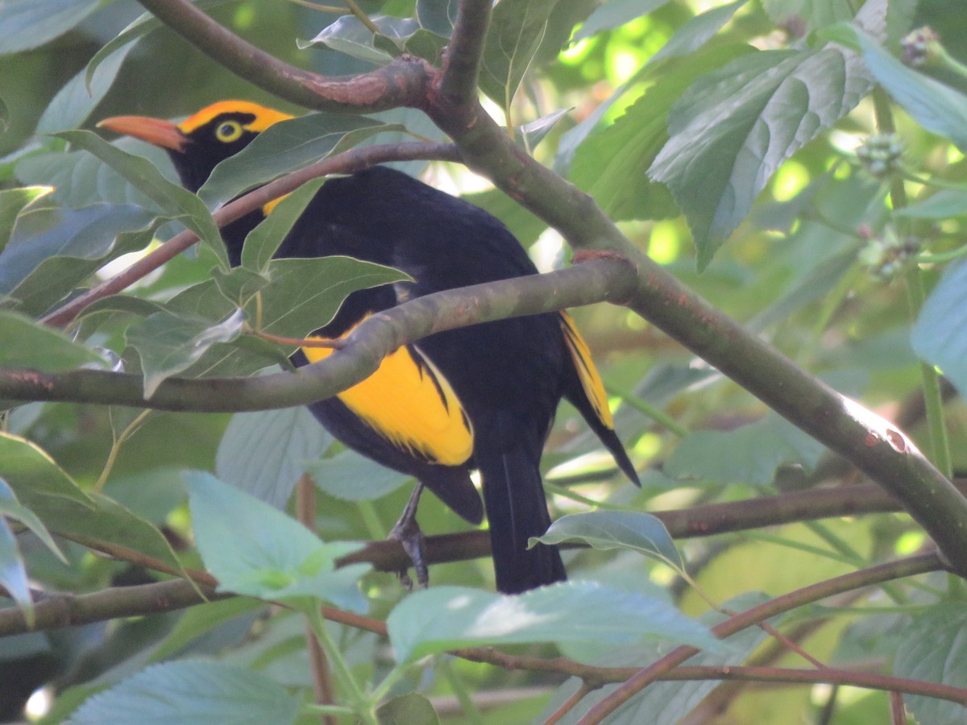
Input: Is the bird seen at (438, 371) at less than 300mm from the camera?
Output: No.
Input: What's the distance to pixel (503, 395) from the camera position? Roughly is fine. Tell me briefly.
Output: The distance between the lens and pixel (503, 395) is 555mm.
Input: depth of pixel (774, 380)
Roughly is fine. Tell me briefly.
Output: In this image, the depth of pixel (774, 380) is roughly 421mm.
Input: How far does pixel (213, 389) lie from the point of view of this shot? Roughly is fine. Tell me briefly.
Output: In camera coordinates, pixel (213, 389) has a depth of 346mm.
